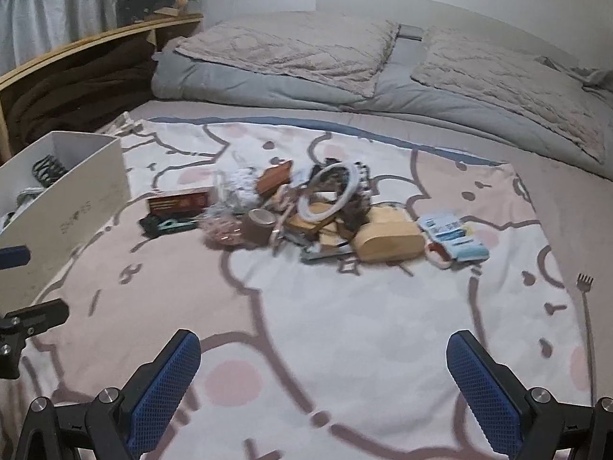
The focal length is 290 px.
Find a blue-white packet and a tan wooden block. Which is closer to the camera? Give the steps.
Blue-white packet: at (452, 237), depth ≈ 34.3 cm
Tan wooden block: at (386, 237), depth ≈ 30.6 cm
Comparison: 30.6 < 34.3
Answer: tan wooden block
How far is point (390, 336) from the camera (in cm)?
25.1
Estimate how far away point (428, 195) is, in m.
0.43
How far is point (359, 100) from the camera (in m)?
0.74
